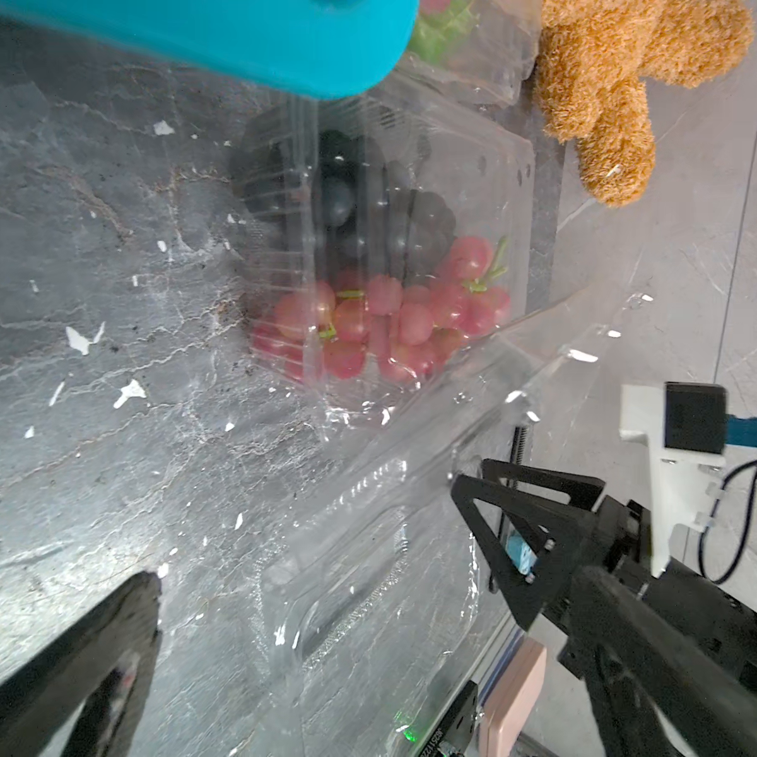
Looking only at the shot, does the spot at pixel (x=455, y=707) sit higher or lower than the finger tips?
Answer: lower
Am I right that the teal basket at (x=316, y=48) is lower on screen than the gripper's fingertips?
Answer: no
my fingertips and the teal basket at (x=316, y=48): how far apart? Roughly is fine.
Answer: about 0.10 meters
